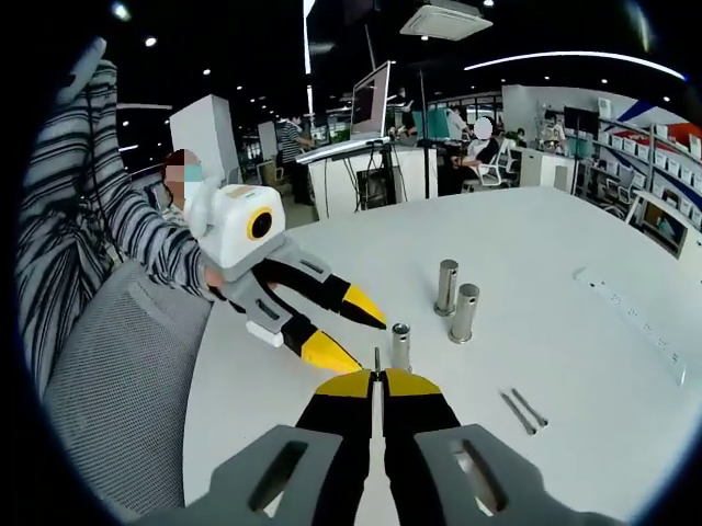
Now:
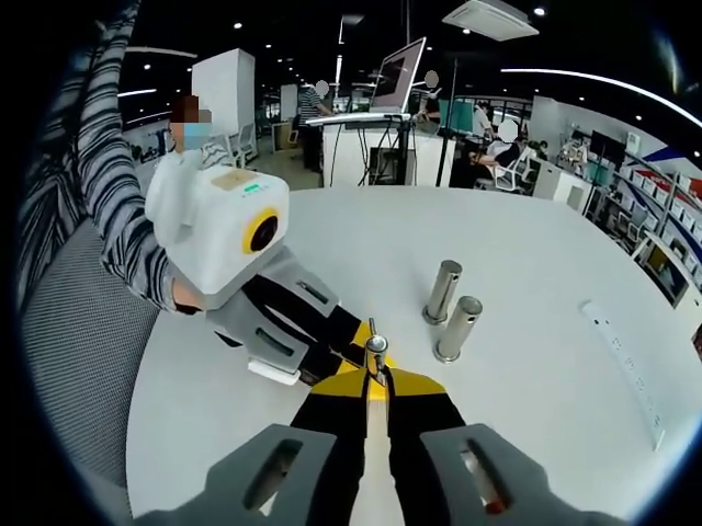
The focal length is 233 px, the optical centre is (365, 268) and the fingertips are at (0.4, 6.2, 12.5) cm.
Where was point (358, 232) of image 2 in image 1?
[363, 254]
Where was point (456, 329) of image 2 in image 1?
[462, 312]
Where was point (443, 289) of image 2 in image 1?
[446, 285]
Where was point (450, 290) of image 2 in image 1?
[452, 284]
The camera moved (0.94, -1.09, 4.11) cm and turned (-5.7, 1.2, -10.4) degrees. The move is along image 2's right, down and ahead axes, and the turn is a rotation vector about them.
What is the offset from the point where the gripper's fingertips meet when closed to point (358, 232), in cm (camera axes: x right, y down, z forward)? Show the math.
Same point in image 1: (363, 254)
Lens distortion: small
Without the rotation = (363, 254) rotated by (5.7, -1.2, 10.4) degrees = (363, 230)
Parallax in x = 363 − 358 = 5 px, too small to triangulate
Depth by eye ≈ 35.6 cm
Right of the camera = (x − centre x) × depth / focal length = (358 − 365) × 35.6 / 233 = -1.1 cm
Down from the camera = (y − centre y) × depth / focal length = (232 − 268) × 35.6 / 233 = -5.5 cm
From the fingertips = (right, down, depth) − fingertips = (-1.1, -5.5, 35.6) − (0.4, 6.2, 12.5) = (-1.5, -11.7, 23.1) cm
Is that point where the fingertips would close? no
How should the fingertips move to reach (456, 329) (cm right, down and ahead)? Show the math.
Same point in image 1: (462, 312)
Lens distortion: small
Without the rotation = (462, 312) rotated by (5.7, -1.2, 10.4) degrees = (448, 304)
Parallax in y = 304 − 329 = -25 px
Pixels from centre = 304 − 268 = 36 px
Depth = (focal length × move down − pixels from centre × move ahead) / parallax = (233 × (-1.09) − 36 × 4.11) / (-25) = (-253.97 − 147.96) / (-25) = -401.93 / (-25) = 16.1 cm
Right of the camera ≈ 6.8 cm
Down from the camera ≈ 4.6 cm
From the fingertips = (right, down, depth) − fingertips = (6.8, 4.6, 16.1) − (0.4, 6.2, 12.5) = (6.4, -1.6, 3.6) cm
Is that point where the fingertips would close? no
